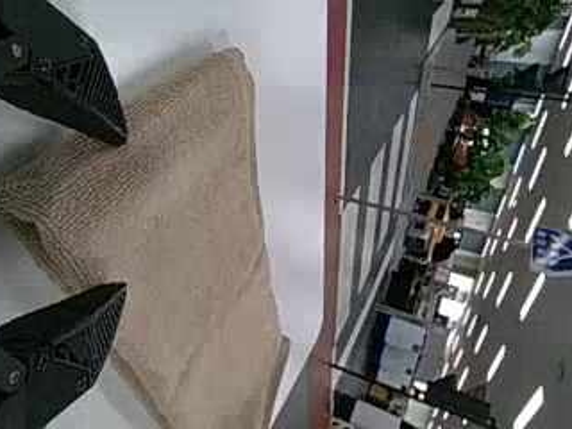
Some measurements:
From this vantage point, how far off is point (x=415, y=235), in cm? 800.6
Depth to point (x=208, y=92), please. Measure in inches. 10.0
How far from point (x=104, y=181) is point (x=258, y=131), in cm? 17.0
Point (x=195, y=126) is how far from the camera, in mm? 250
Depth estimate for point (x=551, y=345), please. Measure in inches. 224.1
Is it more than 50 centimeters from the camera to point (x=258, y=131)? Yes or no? no
